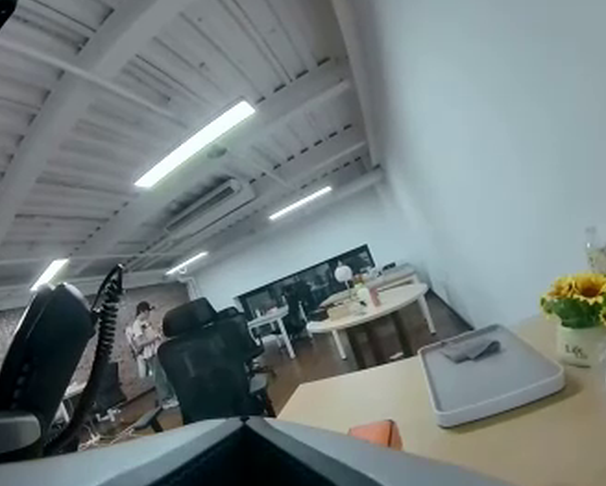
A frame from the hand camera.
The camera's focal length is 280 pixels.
Input: I want the one farther from the camera, the spot at pixel column 411, row 54 or the spot at pixel column 496, row 316.
Output: spot at pixel column 496, row 316
Input: Which of the spot at pixel column 104, row 230 and the spot at pixel column 204, row 111 is at the front, depth-wise?
Output: spot at pixel column 204, row 111
Input: distance camera the spot at pixel column 233, row 87
[m] Just the number.
Output: 2.48
Input: How far back from the lens is the spot at pixel column 499, row 311, in m? Just the number.
Output: 1.70
Input: How far would I have to move to get from the spot at pixel column 490, row 161 to the spot at pixel column 499, row 311 in a straight line, in m? Just the number.
Output: 1.08
